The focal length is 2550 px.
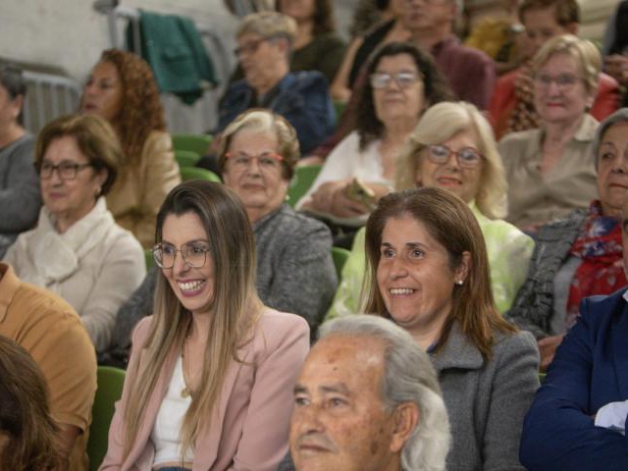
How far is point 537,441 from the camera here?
4838mm

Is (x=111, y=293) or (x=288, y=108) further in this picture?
(x=288, y=108)

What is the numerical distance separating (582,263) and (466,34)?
6.87 m

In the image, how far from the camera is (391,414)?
437 centimetres

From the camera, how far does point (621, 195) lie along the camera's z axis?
6654mm

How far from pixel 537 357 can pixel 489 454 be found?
26cm

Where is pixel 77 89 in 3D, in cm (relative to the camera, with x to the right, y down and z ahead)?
(-112, -69, 1207)

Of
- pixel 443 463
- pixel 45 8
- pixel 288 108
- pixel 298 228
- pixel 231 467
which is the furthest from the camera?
pixel 45 8

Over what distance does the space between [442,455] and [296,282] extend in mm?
2567

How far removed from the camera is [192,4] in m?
13.6

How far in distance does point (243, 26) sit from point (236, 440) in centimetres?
566

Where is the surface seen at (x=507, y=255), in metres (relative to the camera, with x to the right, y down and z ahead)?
(0.51, 0.05, 6.72)

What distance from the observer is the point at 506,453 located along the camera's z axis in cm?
503

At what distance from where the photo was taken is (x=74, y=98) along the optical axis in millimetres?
12113

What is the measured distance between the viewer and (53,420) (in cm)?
546

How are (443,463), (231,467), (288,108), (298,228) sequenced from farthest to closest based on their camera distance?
(288,108), (298,228), (231,467), (443,463)

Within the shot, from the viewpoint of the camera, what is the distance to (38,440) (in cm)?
528

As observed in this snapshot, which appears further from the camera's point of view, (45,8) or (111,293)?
(45,8)

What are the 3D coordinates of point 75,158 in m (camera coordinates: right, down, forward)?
(-0.74, -0.24, 7.85)

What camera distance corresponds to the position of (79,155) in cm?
786

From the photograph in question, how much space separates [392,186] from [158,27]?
4184 mm

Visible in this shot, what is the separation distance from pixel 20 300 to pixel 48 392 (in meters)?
0.63

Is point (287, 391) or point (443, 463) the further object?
point (287, 391)
